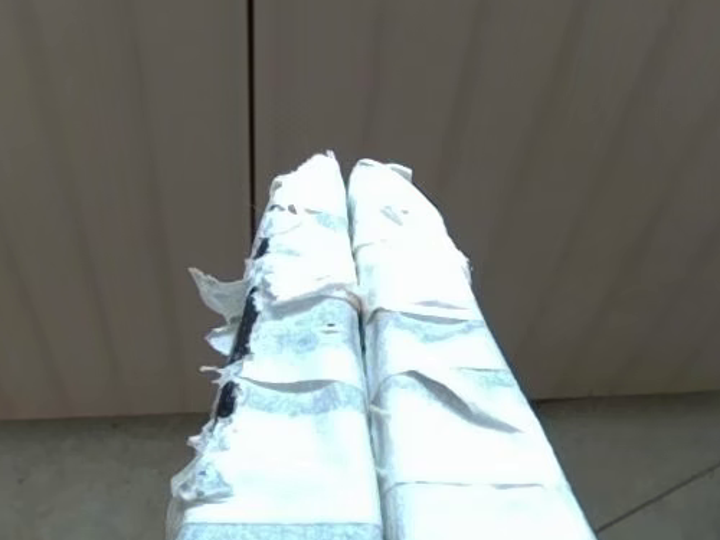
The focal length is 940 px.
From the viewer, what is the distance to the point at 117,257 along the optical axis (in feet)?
1.78

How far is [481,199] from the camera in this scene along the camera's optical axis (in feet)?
1.77

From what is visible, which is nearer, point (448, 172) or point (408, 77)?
point (408, 77)

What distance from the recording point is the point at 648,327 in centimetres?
68.8

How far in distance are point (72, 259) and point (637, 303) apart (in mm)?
378

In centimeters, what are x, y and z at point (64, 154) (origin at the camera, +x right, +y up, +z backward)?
(-15.2, 5.9, -46.4)

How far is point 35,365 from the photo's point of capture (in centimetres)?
64.2

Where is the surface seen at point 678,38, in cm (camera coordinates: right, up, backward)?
(14.8, 10.9, -45.1)

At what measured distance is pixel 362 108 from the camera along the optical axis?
1.521ft

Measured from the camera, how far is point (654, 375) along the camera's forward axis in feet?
2.48

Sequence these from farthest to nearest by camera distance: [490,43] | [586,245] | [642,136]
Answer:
[586,245]
[642,136]
[490,43]

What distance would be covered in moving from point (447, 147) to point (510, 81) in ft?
0.17

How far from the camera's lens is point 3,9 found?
0.38 m

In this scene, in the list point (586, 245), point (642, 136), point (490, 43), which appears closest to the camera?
point (490, 43)

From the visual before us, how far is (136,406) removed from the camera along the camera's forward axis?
0.71 meters

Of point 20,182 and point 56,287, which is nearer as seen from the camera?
point 20,182

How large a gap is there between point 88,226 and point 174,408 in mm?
243

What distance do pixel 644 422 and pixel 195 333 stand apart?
41.0 centimetres

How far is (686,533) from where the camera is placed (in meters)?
0.77

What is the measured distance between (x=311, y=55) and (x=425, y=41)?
0.172 feet

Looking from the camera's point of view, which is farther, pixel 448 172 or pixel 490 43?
pixel 448 172

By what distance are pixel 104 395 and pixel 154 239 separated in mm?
204

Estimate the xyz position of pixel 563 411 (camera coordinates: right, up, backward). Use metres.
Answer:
(0.171, -0.120, -0.820)
